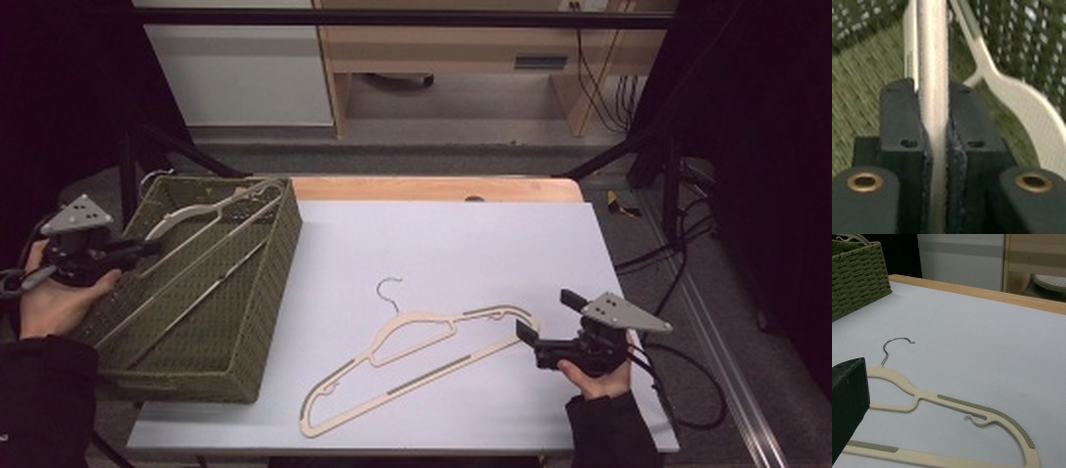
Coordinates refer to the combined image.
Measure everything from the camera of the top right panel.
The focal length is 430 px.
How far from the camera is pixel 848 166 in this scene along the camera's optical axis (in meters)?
0.300

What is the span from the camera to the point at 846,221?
0.062 meters

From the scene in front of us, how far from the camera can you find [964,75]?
0.334 metres

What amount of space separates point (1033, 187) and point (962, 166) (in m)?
0.014

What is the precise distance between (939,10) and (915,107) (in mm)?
22

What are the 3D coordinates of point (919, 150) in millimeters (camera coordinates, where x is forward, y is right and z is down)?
(80, -6, 6)

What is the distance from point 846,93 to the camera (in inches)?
13.17

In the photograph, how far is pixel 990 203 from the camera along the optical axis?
8.1 centimetres

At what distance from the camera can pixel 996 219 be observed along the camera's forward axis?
7.9 cm

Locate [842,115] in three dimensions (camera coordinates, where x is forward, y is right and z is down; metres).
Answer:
(0.324, -0.083, -0.001)

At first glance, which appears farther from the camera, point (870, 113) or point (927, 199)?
point (870, 113)

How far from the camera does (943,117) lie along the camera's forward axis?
0.300 ft

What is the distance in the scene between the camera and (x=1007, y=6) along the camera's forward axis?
28.2 centimetres

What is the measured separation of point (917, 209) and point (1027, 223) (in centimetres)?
2.4

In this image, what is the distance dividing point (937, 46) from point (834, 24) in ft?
0.909

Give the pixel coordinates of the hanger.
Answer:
[931, 2]
